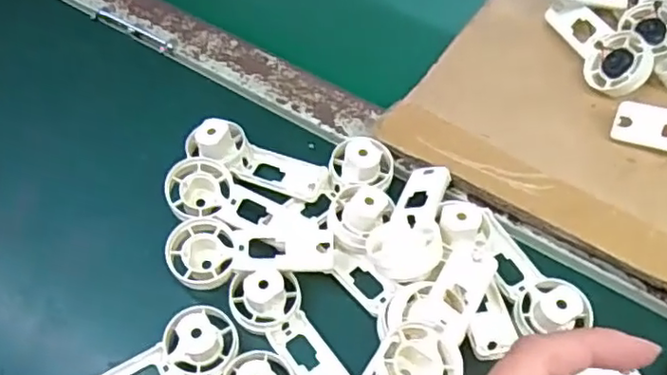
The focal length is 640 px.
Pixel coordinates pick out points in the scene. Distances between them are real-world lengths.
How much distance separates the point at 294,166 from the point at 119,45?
0.172 meters

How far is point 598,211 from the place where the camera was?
15.12 inches

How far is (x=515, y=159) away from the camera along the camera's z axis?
410 mm

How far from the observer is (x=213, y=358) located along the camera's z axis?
0.333 m

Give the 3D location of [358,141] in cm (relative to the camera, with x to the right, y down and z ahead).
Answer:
(1.5, -2.8, 39.4)

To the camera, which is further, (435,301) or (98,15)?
(98,15)

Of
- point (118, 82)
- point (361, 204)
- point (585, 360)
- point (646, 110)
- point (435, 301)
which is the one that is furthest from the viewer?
point (118, 82)

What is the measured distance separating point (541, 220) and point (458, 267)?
8.5cm

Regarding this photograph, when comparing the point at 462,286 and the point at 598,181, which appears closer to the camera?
the point at 462,286

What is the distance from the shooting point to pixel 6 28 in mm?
472

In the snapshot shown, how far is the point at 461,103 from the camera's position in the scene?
440mm

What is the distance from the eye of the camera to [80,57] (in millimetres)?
462

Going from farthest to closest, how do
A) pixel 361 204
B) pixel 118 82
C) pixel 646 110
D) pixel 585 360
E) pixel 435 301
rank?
pixel 118 82, pixel 646 110, pixel 361 204, pixel 435 301, pixel 585 360

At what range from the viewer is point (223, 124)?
0.401m

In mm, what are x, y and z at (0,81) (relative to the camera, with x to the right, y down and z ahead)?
(-238, -76, 448)

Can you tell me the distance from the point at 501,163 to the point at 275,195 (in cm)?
14.2

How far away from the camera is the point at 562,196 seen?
39.1cm

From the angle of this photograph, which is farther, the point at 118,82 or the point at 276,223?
the point at 118,82

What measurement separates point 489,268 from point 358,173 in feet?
0.336

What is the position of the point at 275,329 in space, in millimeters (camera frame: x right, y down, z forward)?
(-32, 79, 350)

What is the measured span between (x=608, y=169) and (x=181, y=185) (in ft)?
0.858

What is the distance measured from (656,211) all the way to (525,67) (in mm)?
135

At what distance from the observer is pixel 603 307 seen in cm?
38.1
